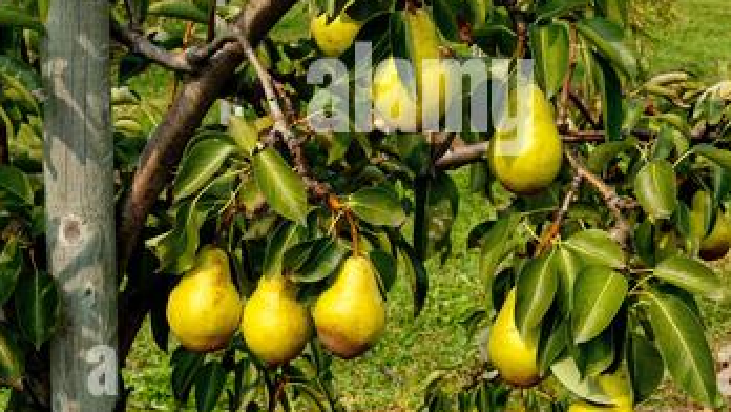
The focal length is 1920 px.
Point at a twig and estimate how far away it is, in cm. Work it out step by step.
Pixel: (282, 118)
Edge pixels: (240, 32), (318, 196)
Apparent span = √((318 - 240)² + (196 - 32)²) = 182 px
Physical span ≈ 15.8 cm
Depth = focal length × physical span / apparent span = 1920 × 15.8 / 182 = 166.7 cm
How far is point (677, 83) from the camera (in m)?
2.344
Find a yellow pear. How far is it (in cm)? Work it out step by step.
Pixel: (412, 91)
Edge pixels: (400, 129), (429, 15)
Apparent span = √((429 - 400)² + (129 - 15)²) = 118 px
Physical span ≈ 10.5 cm
Depth = focal length × physical span / apparent span = 1920 × 10.5 / 118 = 170.8 cm
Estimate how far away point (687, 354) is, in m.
1.624
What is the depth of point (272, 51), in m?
2.318
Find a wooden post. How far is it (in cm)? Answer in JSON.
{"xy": [80, 165], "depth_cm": 183.9}
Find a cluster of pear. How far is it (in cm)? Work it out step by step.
Pixel: (276, 312)
Edge pixels: (169, 307), (385, 314)
Apparent span = √((385 - 169)² + (314 - 307)²) = 216 px
Physical span ≈ 20.1 cm
Depth = focal length × physical span / apparent span = 1920 × 20.1 / 216 = 178.7 cm
